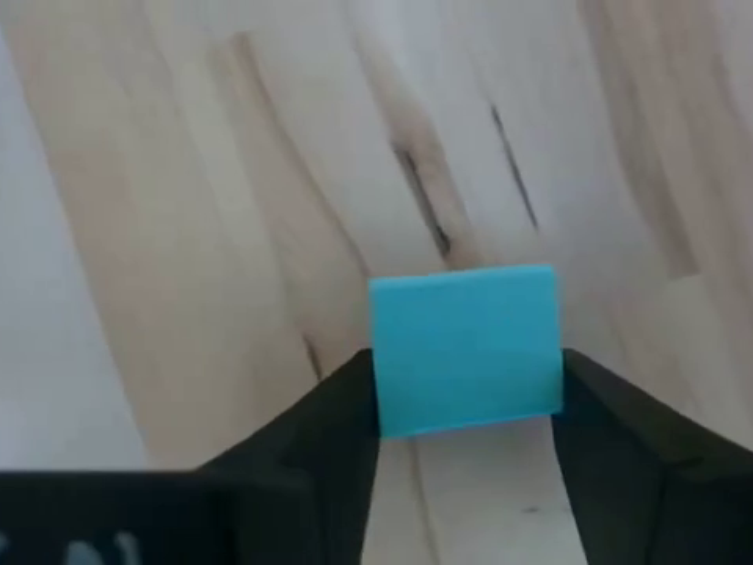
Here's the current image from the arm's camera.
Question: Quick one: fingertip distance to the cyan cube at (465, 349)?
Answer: around 2.1 cm

